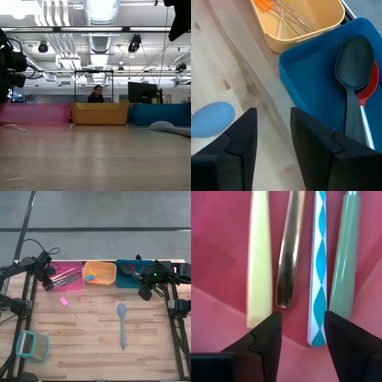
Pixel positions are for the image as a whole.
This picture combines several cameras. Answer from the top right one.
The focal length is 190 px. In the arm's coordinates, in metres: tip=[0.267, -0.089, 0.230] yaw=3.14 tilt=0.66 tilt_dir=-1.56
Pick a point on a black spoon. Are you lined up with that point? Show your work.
Black spoon: pixel (353, 63)
Spot straight below the gripper: (266, 136)
Gap right in the picture ≈ 0.157 m
Gap up in the picture ≈ 0.125 m
Picture right, in the arm's axes = (cos(yaw), sin(yaw)) = (cos(3.14), sin(3.14)) = (-1.000, 0.002)
Picture up, in the arm's axes = (-sin(yaw), cos(yaw)) = (-0.002, -1.000)
Move = gap right × picture right + gap up × picture up = 0.157 × (-1.000, 0.002) + 0.125 × (-0.002, -1.000) = (-0.157, -0.125) m
Goal = tip + move = (0.267, -0.089) + (-0.157, -0.125) = (0.110, -0.214) m
Length of the move = √((-0.157)² + (-0.125)²) = 0.201 m
Lined up (within 0.02 m)? 0.201 ≥ 0.02, so no
